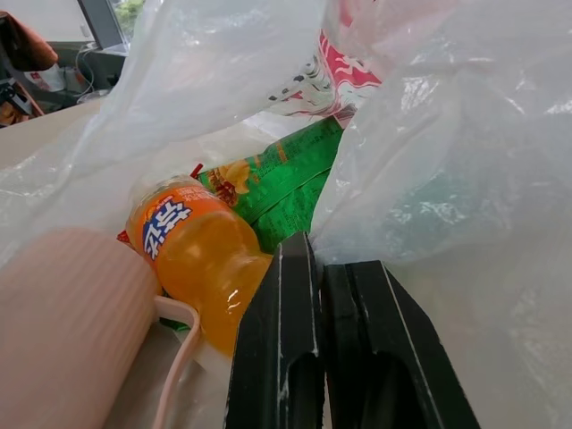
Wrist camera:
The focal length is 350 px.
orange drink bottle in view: yes
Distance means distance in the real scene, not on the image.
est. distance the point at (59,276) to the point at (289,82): 14.0 cm
